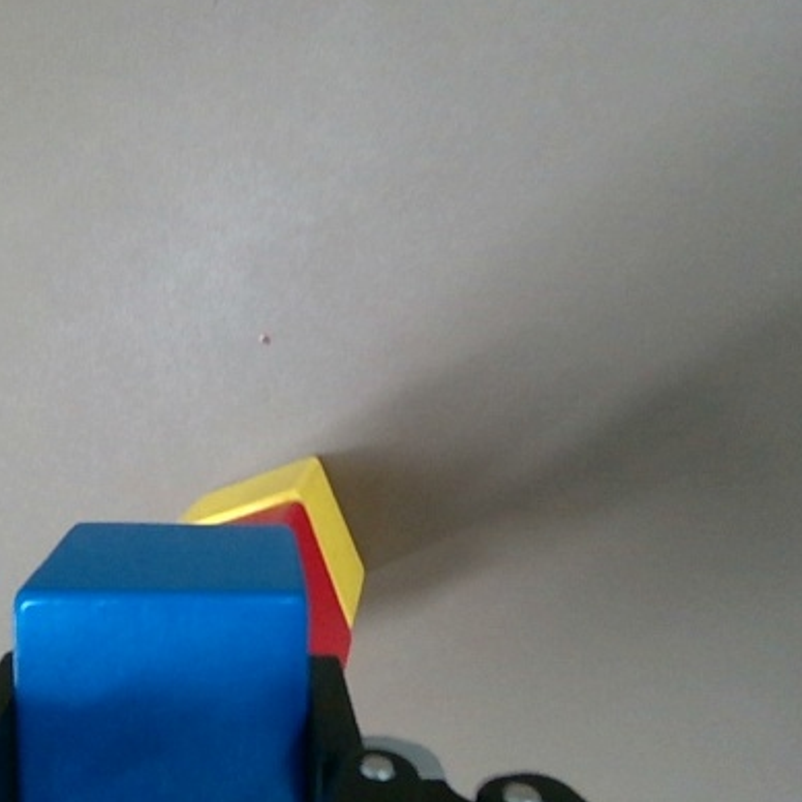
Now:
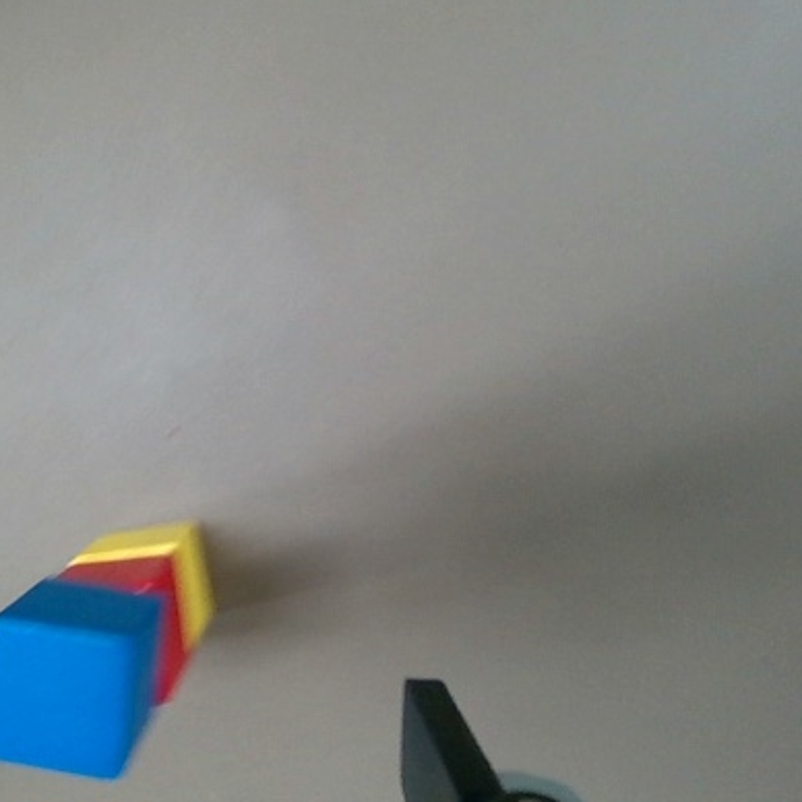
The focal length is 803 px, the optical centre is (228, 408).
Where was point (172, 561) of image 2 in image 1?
[295, 512]
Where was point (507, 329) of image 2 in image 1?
[713, 91]
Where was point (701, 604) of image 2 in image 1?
out of view
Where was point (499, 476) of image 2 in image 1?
[737, 308]
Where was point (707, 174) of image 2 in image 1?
out of view
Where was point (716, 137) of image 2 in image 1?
out of view
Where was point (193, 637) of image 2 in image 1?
[344, 611]
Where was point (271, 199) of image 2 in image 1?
out of view
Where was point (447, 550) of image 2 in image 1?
[676, 429]
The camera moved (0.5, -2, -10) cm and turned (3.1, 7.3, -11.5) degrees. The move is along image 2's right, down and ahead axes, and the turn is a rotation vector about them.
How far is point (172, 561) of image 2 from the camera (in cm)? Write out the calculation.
Match in image 1: (295, 512)
Lens distortion: small
Corrected for the turn = (295, 512) rotated by (-3.1, -7.3, 11.5) degrees = (167, 557)
Disparity in x = 167 - 172 = -5 px, too small to triangulate
Estimated depth ≈ 33.9 cm
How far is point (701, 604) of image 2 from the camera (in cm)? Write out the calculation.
Match in image 1: out of view, so can't triangulate
Estimated depth ≈ 37.0 cm
